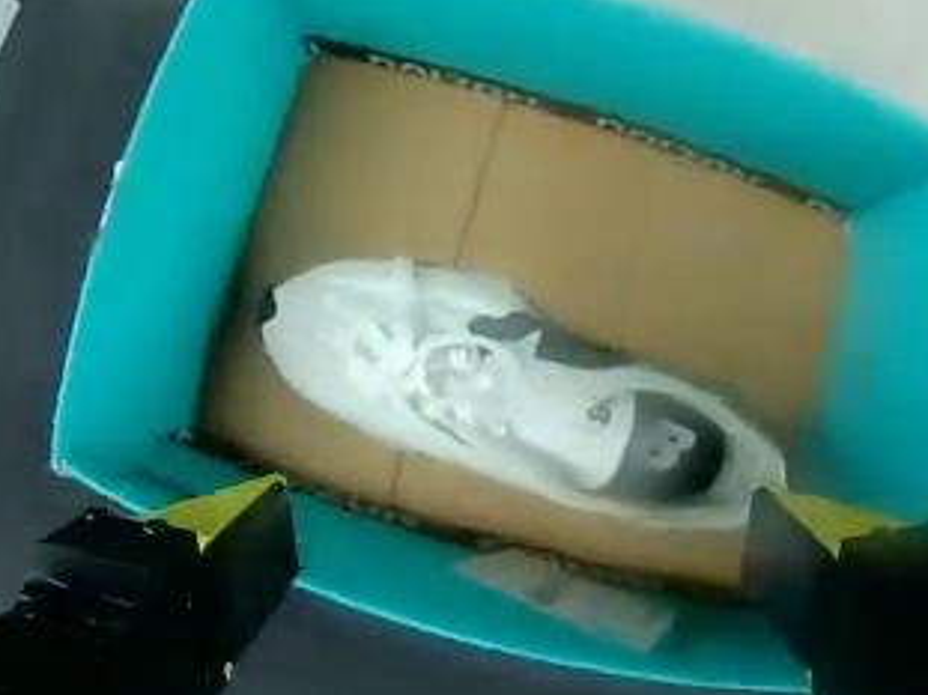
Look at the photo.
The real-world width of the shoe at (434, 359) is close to 0.08 meters.
